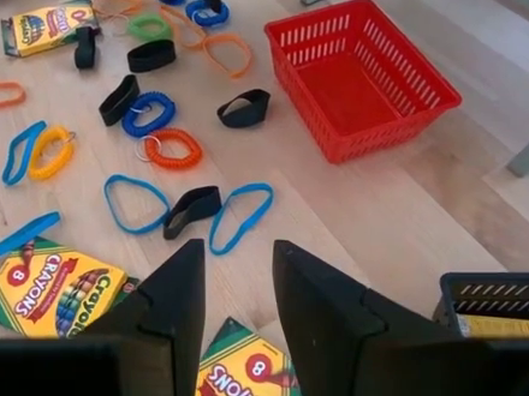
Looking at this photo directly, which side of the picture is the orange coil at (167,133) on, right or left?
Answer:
left
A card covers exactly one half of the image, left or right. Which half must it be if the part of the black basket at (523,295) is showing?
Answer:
left
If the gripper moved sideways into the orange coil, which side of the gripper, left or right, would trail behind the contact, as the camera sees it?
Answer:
right
